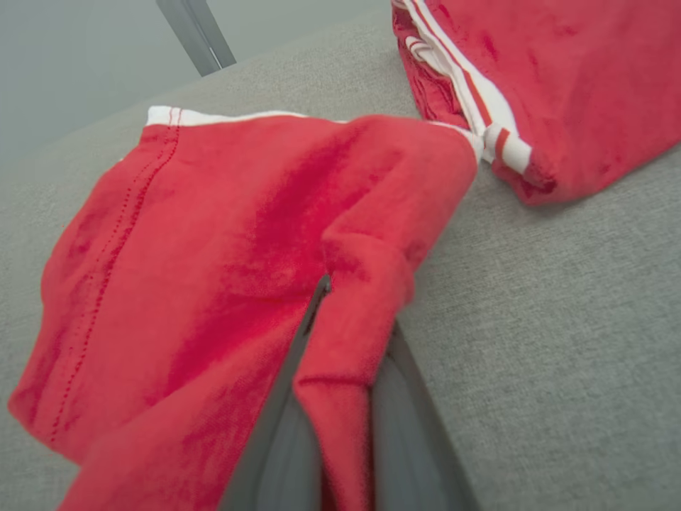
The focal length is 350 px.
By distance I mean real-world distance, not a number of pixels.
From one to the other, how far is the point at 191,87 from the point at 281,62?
0.314ft

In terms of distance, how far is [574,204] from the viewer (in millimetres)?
142

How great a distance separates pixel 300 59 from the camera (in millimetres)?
283

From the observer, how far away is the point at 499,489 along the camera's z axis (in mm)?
103

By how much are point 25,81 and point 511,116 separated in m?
0.797

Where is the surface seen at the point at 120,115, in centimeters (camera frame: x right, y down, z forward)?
(-21.8, -13.9, 33.8)

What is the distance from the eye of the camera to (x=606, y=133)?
14.1 centimetres

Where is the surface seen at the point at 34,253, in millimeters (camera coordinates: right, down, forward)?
(-202, -2, 223)

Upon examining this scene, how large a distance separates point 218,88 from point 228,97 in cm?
3.4

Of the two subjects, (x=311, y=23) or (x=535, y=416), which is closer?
(x=535, y=416)

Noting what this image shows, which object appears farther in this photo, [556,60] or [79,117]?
[79,117]

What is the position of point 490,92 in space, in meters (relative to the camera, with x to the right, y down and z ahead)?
(0.071, -0.078, 0.166)

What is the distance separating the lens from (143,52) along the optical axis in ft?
1.892

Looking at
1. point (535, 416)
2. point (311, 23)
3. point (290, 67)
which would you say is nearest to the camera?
point (535, 416)

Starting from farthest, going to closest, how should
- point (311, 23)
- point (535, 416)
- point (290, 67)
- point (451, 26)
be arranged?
point (311, 23) > point (290, 67) > point (451, 26) > point (535, 416)

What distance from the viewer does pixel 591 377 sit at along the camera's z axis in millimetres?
111

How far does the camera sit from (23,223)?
0.829ft

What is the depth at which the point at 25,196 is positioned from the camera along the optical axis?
0.284 meters

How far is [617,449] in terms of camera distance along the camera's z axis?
0.101 m

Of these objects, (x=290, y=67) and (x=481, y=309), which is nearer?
(x=481, y=309)

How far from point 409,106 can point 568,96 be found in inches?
3.23

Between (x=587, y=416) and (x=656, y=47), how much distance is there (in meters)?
0.168

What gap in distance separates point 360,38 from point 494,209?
204 mm
